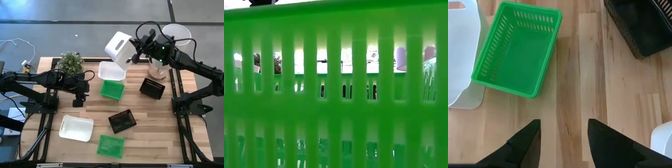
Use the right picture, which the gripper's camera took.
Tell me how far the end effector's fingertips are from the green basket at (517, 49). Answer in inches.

11.2 inches.

